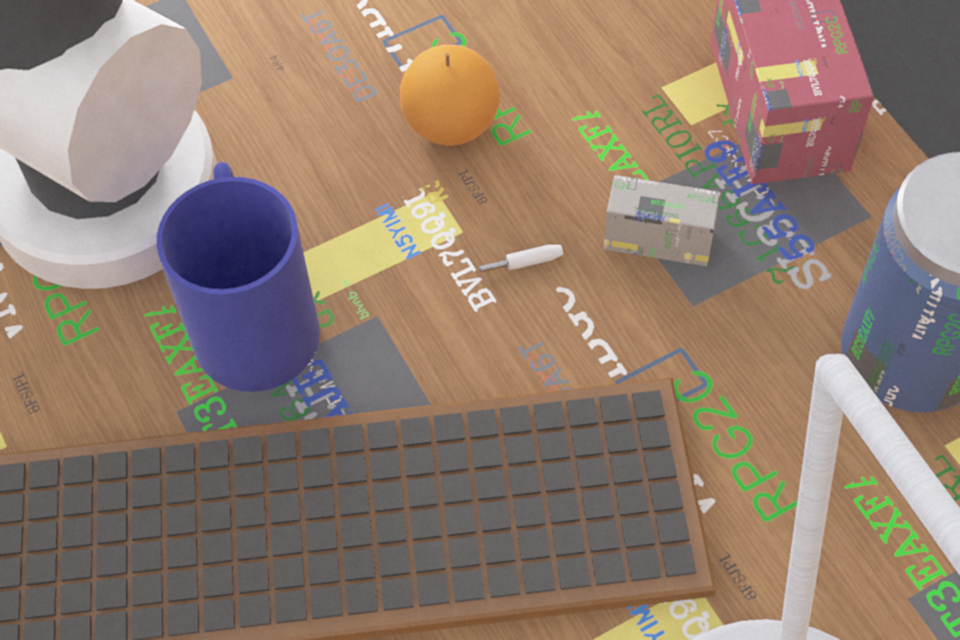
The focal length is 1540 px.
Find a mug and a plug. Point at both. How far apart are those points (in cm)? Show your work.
Mug: pixel (234, 253), depth ≈ 90.6 cm
Plug: pixel (526, 258), depth ≈ 93.6 cm
Difference in the image plane ≈ 17.3 cm
Depth difference = 93.6 - 90.6 = 3.0 cm
Total distance = √(difference in the image plane² + depth difference²) = √(17.3² + 3.0²) = 17.6 cm
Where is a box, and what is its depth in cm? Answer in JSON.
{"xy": [791, 85], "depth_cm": 91.4}
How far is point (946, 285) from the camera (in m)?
0.776
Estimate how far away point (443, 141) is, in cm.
96.7
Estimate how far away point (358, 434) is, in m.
0.868
